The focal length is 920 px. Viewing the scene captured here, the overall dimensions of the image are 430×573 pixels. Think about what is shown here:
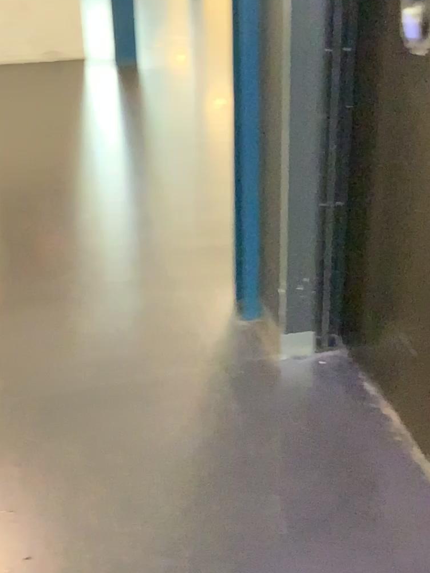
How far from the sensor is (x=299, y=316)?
2.79 m

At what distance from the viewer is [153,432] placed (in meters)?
2.51

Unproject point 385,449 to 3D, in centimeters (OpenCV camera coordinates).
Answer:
(45, 43, 241)

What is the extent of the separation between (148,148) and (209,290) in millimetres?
1384

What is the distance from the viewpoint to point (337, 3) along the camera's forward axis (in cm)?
236

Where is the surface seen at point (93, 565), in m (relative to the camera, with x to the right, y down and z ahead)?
(-0.27, 0.62, 2.09)

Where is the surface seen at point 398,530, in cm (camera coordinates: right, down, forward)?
(43, 57, 216)

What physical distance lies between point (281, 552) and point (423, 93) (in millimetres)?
1098

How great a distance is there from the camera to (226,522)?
2.20 meters

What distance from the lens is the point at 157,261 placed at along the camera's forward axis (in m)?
3.37

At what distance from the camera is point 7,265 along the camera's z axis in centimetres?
336

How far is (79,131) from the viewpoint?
15.0 feet

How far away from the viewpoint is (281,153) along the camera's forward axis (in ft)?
8.33

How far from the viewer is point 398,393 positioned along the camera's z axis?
2.46 metres

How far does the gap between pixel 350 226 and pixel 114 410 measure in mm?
857

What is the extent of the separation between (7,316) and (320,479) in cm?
125
